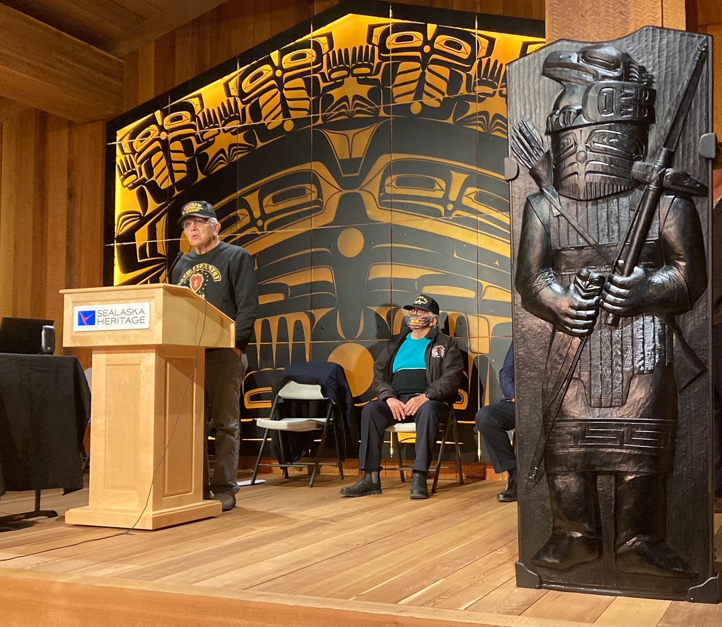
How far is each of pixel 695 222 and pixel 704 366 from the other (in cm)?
42

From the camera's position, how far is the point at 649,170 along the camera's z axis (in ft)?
7.99

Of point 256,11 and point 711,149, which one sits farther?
point 256,11

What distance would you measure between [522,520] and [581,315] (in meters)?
0.67

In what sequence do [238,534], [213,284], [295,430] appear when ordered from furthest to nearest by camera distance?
[295,430]
[213,284]
[238,534]

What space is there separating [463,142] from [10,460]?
12.9 ft

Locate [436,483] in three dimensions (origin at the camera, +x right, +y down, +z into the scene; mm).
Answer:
(471, 1068, 5156)

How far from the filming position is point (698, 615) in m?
2.19

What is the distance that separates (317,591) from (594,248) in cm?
134

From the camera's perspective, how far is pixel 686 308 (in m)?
2.42

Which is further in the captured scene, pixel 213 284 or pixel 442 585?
pixel 213 284

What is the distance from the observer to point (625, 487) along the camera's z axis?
96.1 inches

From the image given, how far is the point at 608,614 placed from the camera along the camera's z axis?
220 cm

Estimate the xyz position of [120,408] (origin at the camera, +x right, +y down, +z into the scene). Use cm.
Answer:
(-112, 44, 381)

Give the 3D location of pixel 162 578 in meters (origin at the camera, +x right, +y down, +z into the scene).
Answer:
(-0.64, 0.85, 2.66)

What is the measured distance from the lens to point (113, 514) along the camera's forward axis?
3.74 meters

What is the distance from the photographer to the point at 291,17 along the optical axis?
6871mm

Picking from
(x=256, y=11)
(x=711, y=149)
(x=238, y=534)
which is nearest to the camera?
(x=711, y=149)

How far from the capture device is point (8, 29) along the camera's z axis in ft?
20.4

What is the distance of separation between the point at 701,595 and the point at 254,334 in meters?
4.77

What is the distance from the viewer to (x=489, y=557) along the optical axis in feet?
10.0

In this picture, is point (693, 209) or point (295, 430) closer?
point (693, 209)

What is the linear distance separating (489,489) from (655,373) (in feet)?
10.2
